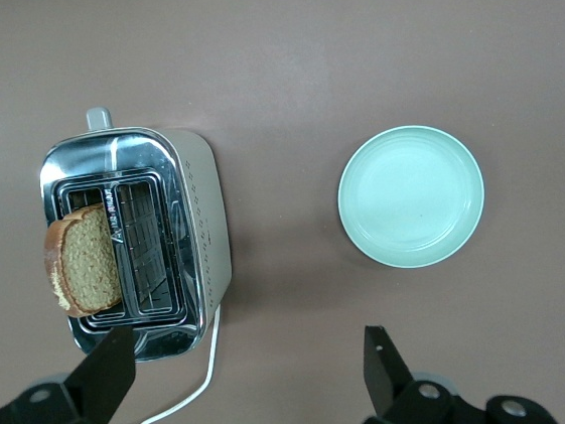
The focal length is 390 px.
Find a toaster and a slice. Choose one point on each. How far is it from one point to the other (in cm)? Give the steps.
Toaster: pixel (196, 233), depth ~ 41.2 cm
Slice: pixel (86, 262), depth ~ 38.6 cm
Difference across the image ~ 10.9 cm
Depth difference = 41.2 - 38.6 = 2.6 cm
Straight-line distance = sqrt(difference across the image**2 + depth difference**2) = sqrt(10.9**2 + 2.6**2) = 11.2 cm
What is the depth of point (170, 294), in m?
0.410
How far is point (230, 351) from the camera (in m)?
0.603
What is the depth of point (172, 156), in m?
0.390
